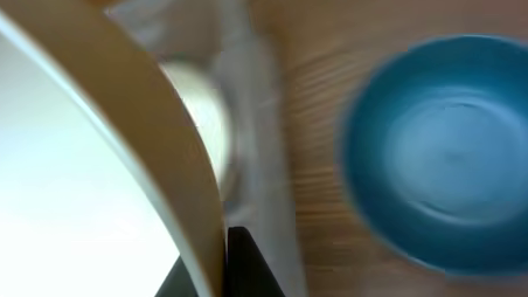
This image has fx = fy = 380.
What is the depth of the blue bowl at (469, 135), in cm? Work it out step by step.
True span: about 17.7 cm
Opposite edges: (467, 35), (467, 274)
Span in pixels = 274 - 35 = 239 px
Distance from the camera = focal length * true span / span in pixels = 380 * 17.7 / 239 = 28.1 cm
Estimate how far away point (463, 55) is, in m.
0.29
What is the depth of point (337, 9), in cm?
39.3
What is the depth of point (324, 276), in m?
0.35
